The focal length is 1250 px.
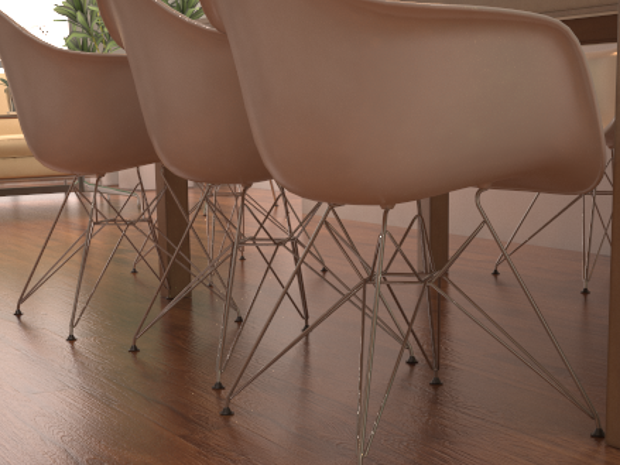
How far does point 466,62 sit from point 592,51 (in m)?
2.54

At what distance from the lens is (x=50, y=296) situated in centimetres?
391

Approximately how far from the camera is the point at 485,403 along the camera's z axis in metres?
2.42

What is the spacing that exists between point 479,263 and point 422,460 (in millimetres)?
2487

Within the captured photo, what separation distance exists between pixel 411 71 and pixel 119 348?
4.49 feet

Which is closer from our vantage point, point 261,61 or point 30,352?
point 261,61

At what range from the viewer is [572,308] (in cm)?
349

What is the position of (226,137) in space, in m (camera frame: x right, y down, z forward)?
(-0.17, -0.19, 2.61)

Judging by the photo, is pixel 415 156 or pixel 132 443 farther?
pixel 132 443

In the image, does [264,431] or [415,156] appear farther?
[264,431]

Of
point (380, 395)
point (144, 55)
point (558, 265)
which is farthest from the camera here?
point (558, 265)

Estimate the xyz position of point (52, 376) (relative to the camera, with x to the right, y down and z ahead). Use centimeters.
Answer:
(-57, 32, 272)

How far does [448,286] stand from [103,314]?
1105 mm

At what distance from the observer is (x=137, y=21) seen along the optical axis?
2.64 m

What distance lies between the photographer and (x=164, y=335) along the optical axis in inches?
126

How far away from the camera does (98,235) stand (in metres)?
5.77

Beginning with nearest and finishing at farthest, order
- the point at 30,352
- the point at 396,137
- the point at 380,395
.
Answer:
the point at 396,137 < the point at 380,395 < the point at 30,352

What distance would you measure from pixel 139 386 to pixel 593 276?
1.97 m

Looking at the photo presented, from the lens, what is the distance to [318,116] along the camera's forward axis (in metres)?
1.99

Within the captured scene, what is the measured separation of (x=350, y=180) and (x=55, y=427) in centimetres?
74

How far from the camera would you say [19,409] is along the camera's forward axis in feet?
7.94

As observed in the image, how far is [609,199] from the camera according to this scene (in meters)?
4.61

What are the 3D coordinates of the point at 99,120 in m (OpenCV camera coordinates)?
(-0.53, -0.28, 3.17)
